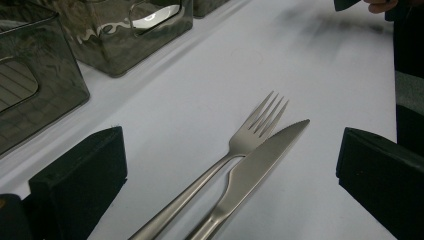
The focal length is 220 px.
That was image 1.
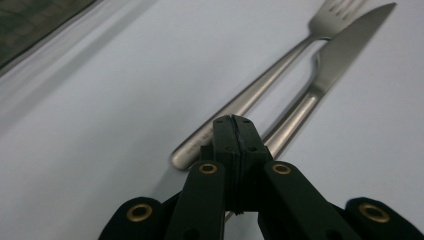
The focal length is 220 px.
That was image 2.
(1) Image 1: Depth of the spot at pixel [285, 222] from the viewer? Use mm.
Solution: roughly 138 millimeters
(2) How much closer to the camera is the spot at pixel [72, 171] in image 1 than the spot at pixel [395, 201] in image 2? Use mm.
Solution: 47 millimeters
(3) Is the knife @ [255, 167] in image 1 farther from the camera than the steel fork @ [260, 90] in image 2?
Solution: yep
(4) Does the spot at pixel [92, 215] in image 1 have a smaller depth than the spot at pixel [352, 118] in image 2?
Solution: yep
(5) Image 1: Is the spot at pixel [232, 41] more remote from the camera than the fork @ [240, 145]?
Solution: yep
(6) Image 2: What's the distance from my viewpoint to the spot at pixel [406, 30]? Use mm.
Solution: roughly 158 millimeters
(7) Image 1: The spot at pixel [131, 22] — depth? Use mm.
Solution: roughly 209 millimeters
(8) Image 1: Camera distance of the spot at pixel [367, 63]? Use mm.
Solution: roughly 278 millimeters
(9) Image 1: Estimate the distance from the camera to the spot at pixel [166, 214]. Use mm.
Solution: roughly 137 millimeters
